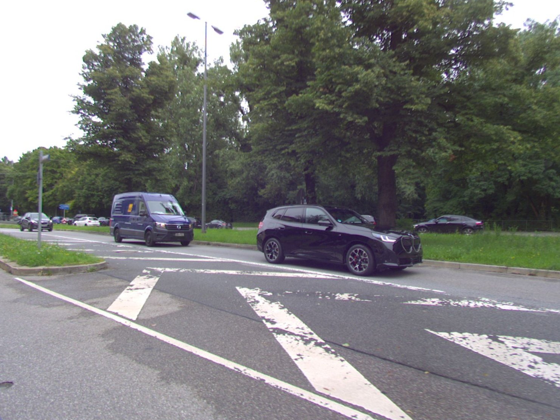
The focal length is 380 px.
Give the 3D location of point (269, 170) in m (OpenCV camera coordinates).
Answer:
(-1.27, -4.64, 45.48)

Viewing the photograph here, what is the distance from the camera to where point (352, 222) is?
10686mm

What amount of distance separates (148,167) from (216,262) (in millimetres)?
19630

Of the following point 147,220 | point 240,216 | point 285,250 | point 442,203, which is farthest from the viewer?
point 240,216

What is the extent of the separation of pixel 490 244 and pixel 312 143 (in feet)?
25.9

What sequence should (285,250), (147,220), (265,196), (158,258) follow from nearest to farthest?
(285,250) < (158,258) < (147,220) < (265,196)

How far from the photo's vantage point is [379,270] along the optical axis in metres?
9.67

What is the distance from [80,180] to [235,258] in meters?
76.7

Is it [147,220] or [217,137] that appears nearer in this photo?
[147,220]

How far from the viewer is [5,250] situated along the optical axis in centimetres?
1080

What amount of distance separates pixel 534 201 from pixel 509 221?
110 inches

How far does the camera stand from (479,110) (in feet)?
43.9

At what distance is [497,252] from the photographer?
37.0 feet

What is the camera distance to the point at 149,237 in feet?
55.0

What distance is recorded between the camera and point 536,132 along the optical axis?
1355 cm

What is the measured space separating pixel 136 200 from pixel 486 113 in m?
15.4

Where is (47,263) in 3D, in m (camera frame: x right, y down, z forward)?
(-5.37, 1.20, 8.56)

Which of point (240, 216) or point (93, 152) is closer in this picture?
point (93, 152)

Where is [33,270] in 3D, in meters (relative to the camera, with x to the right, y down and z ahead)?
(-5.38, 1.28, 8.10)

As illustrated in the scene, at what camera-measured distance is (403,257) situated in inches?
373

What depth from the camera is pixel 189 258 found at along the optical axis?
11.8m

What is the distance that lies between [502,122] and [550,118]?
1.42m

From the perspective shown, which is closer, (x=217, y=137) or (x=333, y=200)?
(x=333, y=200)
